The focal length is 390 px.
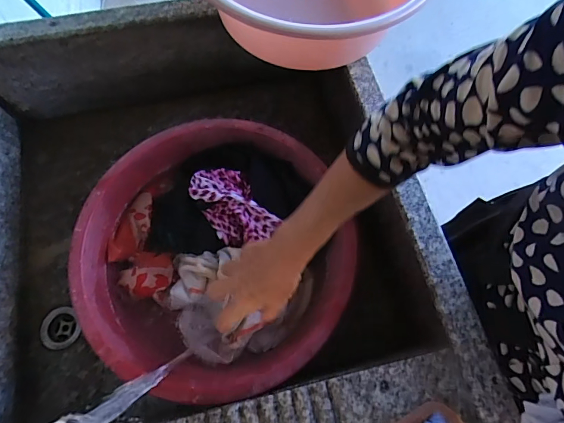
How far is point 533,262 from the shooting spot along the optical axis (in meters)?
0.285

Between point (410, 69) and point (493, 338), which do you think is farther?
point (410, 69)

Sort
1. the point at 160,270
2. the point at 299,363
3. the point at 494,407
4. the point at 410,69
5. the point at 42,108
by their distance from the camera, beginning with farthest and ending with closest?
1. the point at 410,69
2. the point at 42,108
3. the point at 160,270
4. the point at 299,363
5. the point at 494,407

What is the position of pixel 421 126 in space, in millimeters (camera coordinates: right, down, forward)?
(120, -75, 331)

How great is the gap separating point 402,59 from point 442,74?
1369 millimetres

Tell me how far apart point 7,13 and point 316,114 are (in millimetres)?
627

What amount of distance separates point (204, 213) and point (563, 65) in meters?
0.458

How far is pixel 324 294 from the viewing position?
553 millimetres

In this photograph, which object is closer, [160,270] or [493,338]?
[493,338]

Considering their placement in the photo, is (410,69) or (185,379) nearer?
(185,379)

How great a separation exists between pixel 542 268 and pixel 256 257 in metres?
0.258

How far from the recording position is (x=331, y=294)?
537 millimetres

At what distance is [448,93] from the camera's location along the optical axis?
30.0 centimetres

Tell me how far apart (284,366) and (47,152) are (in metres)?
0.557

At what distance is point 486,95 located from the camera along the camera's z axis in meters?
0.268

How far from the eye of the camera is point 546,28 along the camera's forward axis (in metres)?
0.220

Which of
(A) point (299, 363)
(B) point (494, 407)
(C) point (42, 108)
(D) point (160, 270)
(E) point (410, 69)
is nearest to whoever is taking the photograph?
(B) point (494, 407)

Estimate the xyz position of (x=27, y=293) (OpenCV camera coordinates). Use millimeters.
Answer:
(-401, 125, 632)

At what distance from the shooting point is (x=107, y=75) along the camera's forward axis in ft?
2.137

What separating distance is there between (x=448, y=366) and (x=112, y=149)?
25.13 inches

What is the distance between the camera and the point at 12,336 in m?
0.587

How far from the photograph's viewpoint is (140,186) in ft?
1.986

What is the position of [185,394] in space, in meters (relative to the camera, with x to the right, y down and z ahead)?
(-0.111, 0.208, 0.475)
